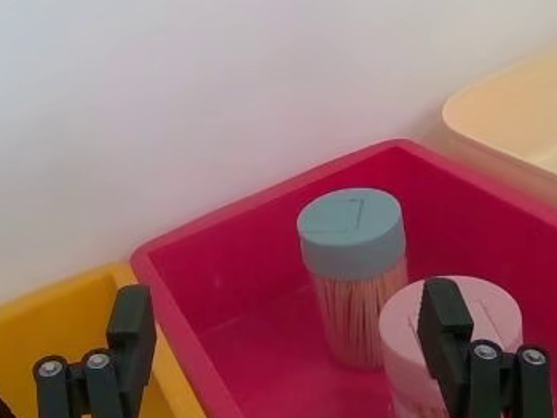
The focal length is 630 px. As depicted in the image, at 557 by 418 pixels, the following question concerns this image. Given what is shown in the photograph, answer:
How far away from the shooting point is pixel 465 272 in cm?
33.5

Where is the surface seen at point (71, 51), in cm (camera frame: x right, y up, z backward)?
(-10.4, 7.9, -31.6)

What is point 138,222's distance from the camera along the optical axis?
1.189 feet

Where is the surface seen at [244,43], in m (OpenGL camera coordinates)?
(-0.019, 0.093, -0.355)

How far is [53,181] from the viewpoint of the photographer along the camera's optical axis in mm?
331

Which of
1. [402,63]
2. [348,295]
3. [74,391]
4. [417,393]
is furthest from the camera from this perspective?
[402,63]

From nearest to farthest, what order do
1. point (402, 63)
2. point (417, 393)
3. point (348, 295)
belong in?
point (417, 393), point (348, 295), point (402, 63)

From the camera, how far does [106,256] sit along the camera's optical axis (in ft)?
1.175

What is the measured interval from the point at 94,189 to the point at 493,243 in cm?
21.1

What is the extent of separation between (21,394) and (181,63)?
7.73 inches

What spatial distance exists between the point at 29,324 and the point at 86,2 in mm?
166

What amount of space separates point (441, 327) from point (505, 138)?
0.945ft

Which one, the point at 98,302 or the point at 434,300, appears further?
the point at 98,302

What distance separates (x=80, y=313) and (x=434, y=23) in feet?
0.895

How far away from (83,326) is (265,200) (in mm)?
121

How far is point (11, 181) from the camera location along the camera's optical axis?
1.053 feet

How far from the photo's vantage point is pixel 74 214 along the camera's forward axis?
0.342m

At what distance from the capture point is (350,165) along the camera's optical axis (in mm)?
370

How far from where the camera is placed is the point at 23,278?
33.8 cm

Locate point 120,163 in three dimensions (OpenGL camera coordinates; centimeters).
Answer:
(-8.7, 2.5, -34.7)

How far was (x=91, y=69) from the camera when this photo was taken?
12.74 inches

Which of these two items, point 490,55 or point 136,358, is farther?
point 490,55

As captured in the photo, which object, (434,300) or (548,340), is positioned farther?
(548,340)
